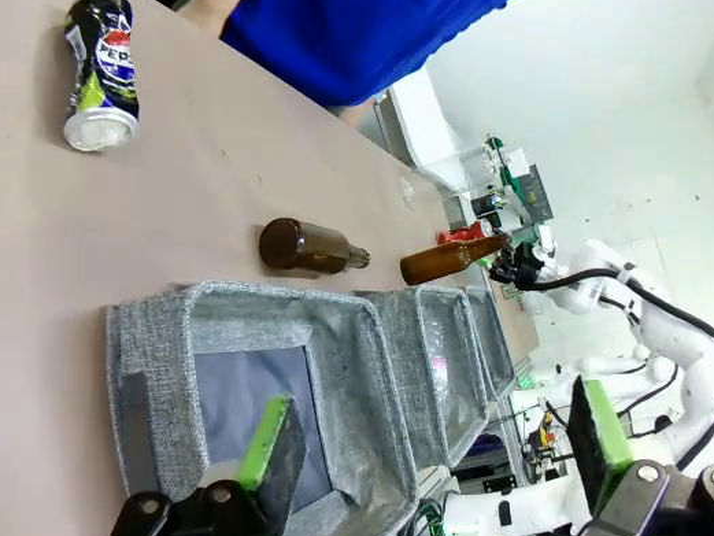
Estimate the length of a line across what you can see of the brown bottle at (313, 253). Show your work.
Physical size ≈ 4.7 cm
Opposite edges: (312, 269), (316, 225)
Apparent size = √((316 − 312)² + (269 − 225)²) = 44 px
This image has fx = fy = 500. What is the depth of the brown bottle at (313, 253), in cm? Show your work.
Depth = focal length × physical size ÷ apparent size = 500 × 4.7 ÷ 44 = 53.4 cm
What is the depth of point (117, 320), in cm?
30.4
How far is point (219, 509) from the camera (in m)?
0.091
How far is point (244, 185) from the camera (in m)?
0.521
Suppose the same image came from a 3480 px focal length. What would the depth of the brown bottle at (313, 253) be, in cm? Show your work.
Depth = focal length × physical size ÷ apparent size = 3480 × 4.7 ÷ 44 = 371.7 cm
